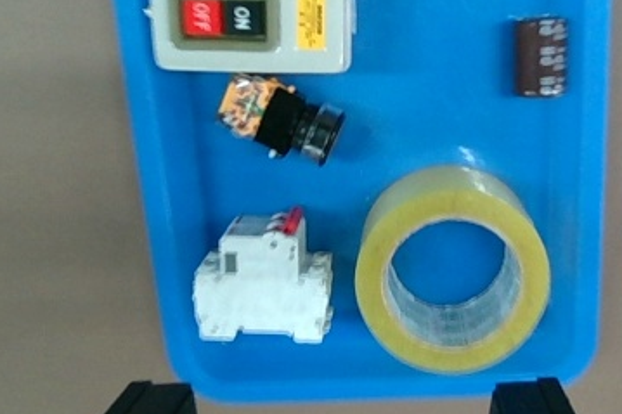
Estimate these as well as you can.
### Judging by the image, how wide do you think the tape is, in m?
approx. 0.109 metres

